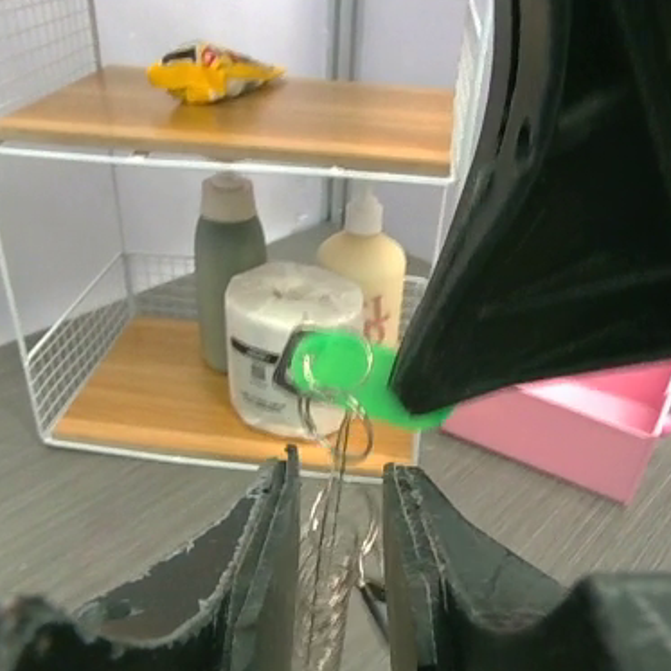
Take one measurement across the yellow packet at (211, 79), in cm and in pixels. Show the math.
True span: about 3.7 cm
Opposite edges: (204, 102), (222, 48)
Span in pixels = sqrt((222 - 204)^2 + (102 - 48)^2) = 57 px
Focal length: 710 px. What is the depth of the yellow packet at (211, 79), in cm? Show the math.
Distance = focal length * true span / span in pixels = 710 * 3.7 / 57 = 46.1 cm
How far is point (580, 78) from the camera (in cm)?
12.8
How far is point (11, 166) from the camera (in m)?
0.636
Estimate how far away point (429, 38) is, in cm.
79.7
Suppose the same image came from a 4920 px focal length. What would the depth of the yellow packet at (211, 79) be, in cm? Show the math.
Distance = focal length * true span / span in pixels = 4920 * 3.7 / 57 = 319.4 cm
